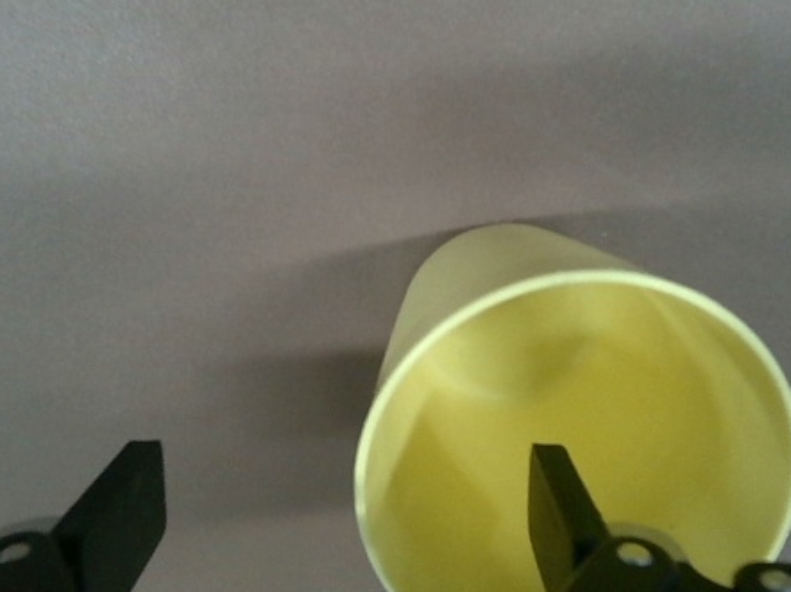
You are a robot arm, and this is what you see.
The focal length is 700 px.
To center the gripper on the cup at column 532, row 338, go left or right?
right
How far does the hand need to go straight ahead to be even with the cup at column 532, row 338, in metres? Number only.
0.034
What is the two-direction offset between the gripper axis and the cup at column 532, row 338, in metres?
right 0.051 / up 0.029
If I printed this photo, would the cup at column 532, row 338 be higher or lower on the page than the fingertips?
higher
